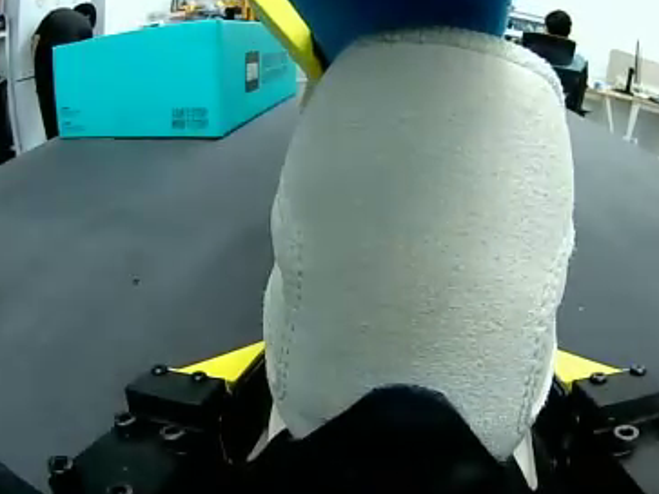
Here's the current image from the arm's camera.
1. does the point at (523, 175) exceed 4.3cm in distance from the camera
Yes
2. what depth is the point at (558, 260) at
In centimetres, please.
Around 6.1cm
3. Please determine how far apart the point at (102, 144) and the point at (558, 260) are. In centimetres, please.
Around 52.6cm
